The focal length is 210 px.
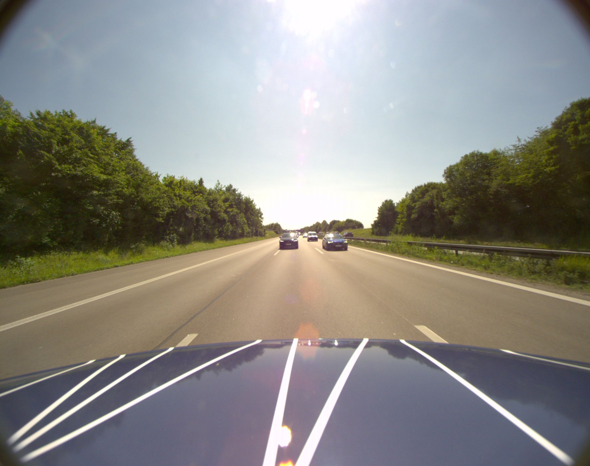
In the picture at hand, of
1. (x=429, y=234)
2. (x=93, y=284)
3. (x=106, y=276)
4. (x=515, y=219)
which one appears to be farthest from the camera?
(x=429, y=234)

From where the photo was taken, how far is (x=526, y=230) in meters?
27.5

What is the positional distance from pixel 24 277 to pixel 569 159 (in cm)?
4087

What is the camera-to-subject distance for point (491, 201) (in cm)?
3343

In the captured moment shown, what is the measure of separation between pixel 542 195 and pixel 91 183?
4477 cm

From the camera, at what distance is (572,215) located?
888 inches

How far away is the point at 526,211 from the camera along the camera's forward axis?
29.2m

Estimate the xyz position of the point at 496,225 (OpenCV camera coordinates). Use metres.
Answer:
(30.11, -1.43, 31.21)

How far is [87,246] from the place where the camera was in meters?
14.0

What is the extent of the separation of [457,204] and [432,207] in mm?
7362

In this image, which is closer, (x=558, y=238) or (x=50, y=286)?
(x=50, y=286)

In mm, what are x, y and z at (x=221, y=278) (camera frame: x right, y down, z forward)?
(-2920, 1677, 8121)

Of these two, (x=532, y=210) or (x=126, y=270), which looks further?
(x=532, y=210)

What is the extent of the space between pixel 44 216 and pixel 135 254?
5838mm

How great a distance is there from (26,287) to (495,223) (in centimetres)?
4795

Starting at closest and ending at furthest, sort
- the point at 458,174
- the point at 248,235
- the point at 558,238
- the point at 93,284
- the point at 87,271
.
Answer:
the point at 93,284 < the point at 87,271 < the point at 558,238 < the point at 458,174 < the point at 248,235

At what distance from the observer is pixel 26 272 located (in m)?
8.95

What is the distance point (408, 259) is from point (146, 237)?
2262cm

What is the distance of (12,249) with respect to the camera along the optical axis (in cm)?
1008

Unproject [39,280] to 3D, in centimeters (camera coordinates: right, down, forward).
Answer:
(-993, 176, 803)

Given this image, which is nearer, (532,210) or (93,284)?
(93,284)

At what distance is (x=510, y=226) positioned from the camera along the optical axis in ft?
96.8

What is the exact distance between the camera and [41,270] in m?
10.0
